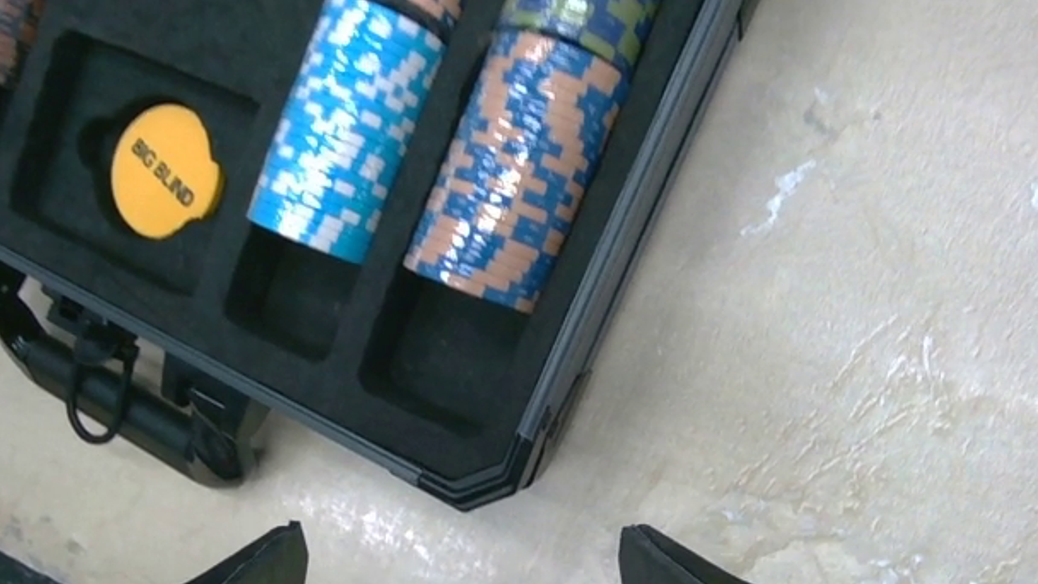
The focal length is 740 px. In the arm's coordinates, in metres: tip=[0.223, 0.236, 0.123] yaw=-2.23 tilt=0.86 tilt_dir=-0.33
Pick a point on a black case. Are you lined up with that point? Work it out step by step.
Black case: at (437, 379)
Spot straight below the gripper: (579, 481)
Gap right in the picture ≈ -0.039 m
Gap up in the picture ≈ 0.034 m
Picture right, in the arm's axes = (cos(yaw), sin(yaw)) = (cos(-2.23), sin(-2.23)) = (-0.612, -0.790)
Picture up, in the arm's axes = (-sin(yaw), cos(yaw)) = (0.790, -0.612)
Move = gap right · picture right + gap up · picture up = -0.039 · (-0.612, -0.790) + 0.034 · (0.790, -0.612) = (0.051, 0.010) m
Target = tip + move = (0.223, 0.236) + (0.051, 0.010) = (0.274, 0.246) m
Distance to move = √(0.051² + 0.010²) = 0.052 m
Lined up (within 0.02 m)? 0.052 ≥ 0.02, so no
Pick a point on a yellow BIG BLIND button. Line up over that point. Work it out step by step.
Yellow BIG BLIND button: at (166, 178)
Spot straight below the gripper: (579, 481)
Gap right in the picture ≈ -0.140 m
Gap up in the picture ≈ 0.108 m
Picture right, in the arm's axes = (cos(yaw), sin(yaw)) = (cos(-2.23), sin(-2.23)) = (-0.612, -0.790)
Picture up, in the arm's axes = (-sin(yaw), cos(yaw)) = (0.790, -0.612)
Move = gap right · picture right + gap up · picture up = -0.140 · (-0.612, -0.790) + 0.108 · (0.790, -0.612) = (0.171, 0.045) m
Target = tip + move = (0.223, 0.236) + (0.171, 0.045) = (0.394, 0.281) m
Distance to move = √(0.171² + 0.045²) = 0.177 m
Already lined up (within 0.02 m)? 0.177 ≥ 0.02, so no
